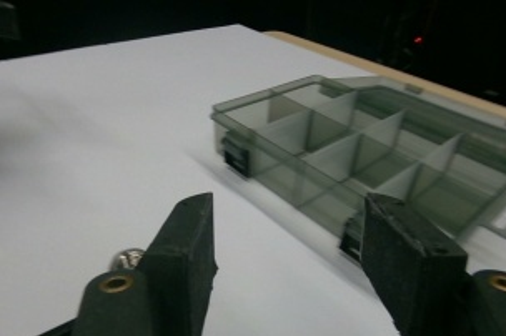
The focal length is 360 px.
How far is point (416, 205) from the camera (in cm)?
25.4
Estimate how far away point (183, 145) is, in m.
0.32
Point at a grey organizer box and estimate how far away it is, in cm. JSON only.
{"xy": [317, 153], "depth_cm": 23.7}
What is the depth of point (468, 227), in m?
0.19
